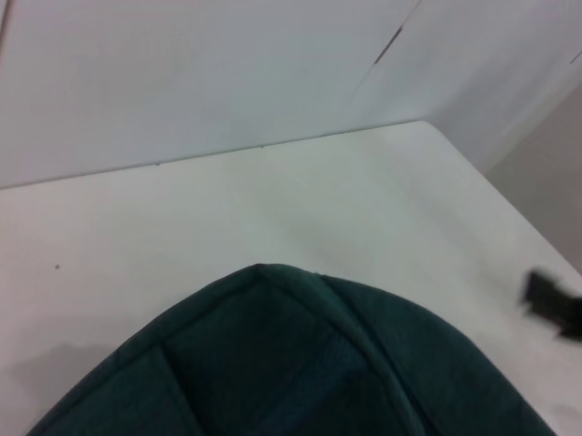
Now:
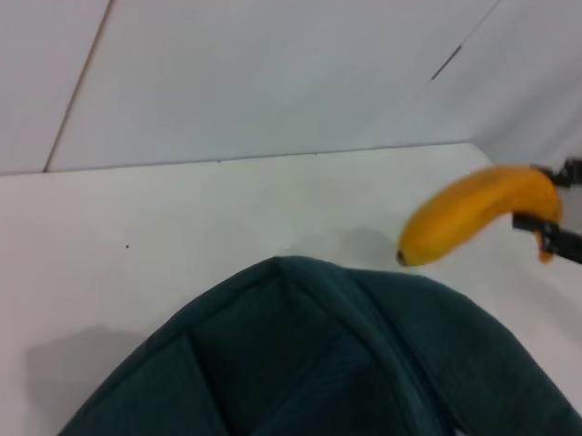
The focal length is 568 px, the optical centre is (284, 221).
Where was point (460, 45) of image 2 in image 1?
[401, 27]
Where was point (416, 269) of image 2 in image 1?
[370, 258]
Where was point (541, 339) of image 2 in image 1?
[498, 316]
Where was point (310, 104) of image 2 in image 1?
[249, 99]
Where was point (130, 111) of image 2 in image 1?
[51, 124]
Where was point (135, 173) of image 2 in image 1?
[66, 185]
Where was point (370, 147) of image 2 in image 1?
[319, 134]
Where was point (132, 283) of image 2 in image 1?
[66, 305]
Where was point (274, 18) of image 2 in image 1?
[196, 16]
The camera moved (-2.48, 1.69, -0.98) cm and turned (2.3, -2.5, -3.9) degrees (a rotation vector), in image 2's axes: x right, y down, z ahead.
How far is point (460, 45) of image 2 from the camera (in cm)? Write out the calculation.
Match in image 1: (401, 27)
Lens distortion: small
Without the rotation = (401, 27) rotated by (-2.3, 2.5, 3.9) degrees = (438, 59)
Disparity in x = 438 - 460 = -22 px
Pixels from centre = 438 - 284 = 154 px
Depth = (focal length × move right - pixels from centre × move ahead) / disparity = (568 × (-2.48) - 154 × (-0.98)) / (-22) = (-1408.64 - (-150.92)) / (-22) = -1257.72 / (-22) = 57.2 cm
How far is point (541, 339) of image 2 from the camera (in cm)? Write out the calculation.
Match in image 1: (498, 316)
Lens distortion: small
Without the rotation = (498, 316) rotated by (-2.3, 2.5, 3.9) degrees = (521, 357)
Disparity in x = 521 - 541 = -20 px
Pixels from centre = 521 - 284 = 237 px
Depth = (focal length × move right - pixels from centre × move ahead) / disparity = (568 × (-2.48) - 237 × (-0.98)) / (-20) = (-1408.64 - (-232.26)) / (-20) = -1176.38 / (-20) = 58.8 cm
